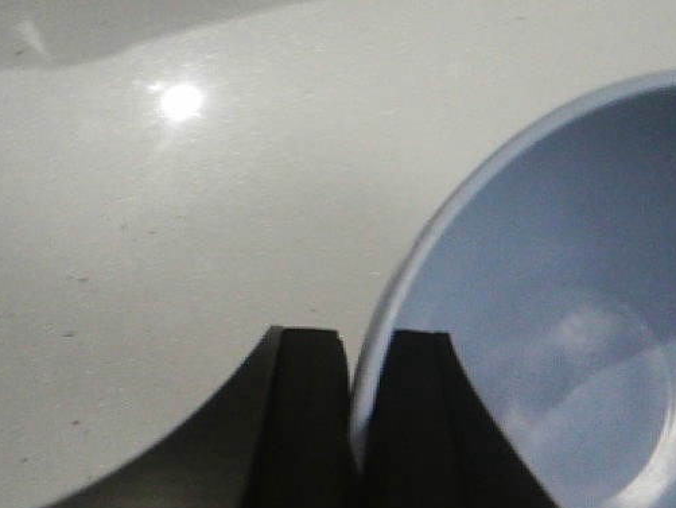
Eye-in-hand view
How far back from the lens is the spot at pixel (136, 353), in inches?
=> Somewhere near 11.2 in.
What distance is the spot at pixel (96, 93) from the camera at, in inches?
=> 12.2 in or so.
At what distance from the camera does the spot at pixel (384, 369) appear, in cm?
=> The depth is 10.2 cm.
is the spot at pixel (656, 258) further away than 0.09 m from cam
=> yes
